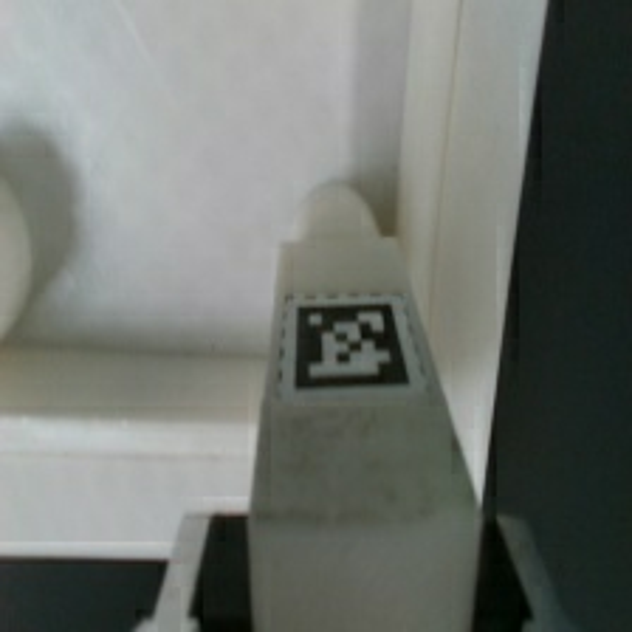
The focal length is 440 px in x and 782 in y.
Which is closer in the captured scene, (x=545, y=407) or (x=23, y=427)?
(x=23, y=427)

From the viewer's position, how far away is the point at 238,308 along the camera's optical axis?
147 millimetres

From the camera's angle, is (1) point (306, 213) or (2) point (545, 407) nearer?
(1) point (306, 213)

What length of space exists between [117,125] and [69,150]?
1.6 cm

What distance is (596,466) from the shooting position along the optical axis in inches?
6.55

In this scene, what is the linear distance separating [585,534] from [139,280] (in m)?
0.17

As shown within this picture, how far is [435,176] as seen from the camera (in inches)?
4.51

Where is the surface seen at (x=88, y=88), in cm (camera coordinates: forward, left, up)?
(13.2, 6.9, 3.7)

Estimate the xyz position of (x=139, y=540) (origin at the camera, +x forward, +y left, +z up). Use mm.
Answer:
(134, 54, -39)

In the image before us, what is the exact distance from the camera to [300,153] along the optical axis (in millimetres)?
138

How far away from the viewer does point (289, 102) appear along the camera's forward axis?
0.14m

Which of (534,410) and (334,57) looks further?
(534,410)

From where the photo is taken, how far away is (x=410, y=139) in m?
0.12

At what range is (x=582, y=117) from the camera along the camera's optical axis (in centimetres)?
13.9

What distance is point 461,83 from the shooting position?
110 millimetres

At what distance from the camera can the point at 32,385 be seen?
0.13m

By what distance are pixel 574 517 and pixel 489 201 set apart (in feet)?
0.32

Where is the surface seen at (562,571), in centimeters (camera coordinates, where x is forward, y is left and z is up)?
(17.6, -9.5, -5.8)

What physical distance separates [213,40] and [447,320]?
0.266 ft

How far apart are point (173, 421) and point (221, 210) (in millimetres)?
40

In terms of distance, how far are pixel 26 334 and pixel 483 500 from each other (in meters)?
0.16
